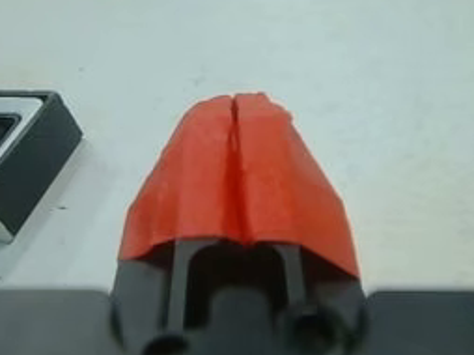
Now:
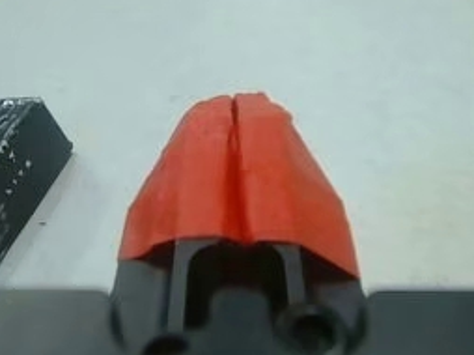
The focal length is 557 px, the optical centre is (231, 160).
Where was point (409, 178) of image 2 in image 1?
[432, 175]
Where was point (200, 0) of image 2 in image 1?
out of view
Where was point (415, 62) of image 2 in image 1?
[438, 56]
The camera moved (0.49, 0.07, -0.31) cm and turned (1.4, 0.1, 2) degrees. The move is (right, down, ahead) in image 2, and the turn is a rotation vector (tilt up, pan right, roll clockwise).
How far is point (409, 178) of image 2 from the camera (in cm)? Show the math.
In image 1: (432, 175)
Lens distortion: small
With the camera's turn undone = (432, 175) rotated by (-1.4, -0.1, -2) degrees = (432, 182)
Parallax in x = 432 − 409 = 23 px
Pixels from centre = 432 − 231 = 201 px
Depth = (focal length × move right − pixels from centre × move ahead) ÷ parallax = (557 × 0.49 − 201 × (-0.31)) ÷ 23 = (272.93 − (-62.31)) ÷ 23 = 335.24 ÷ 23 = 14.6 cm
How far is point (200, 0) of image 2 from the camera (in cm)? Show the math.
In image 1: out of view, so can't triangulate
Estimated depth ≈ 27.6 cm
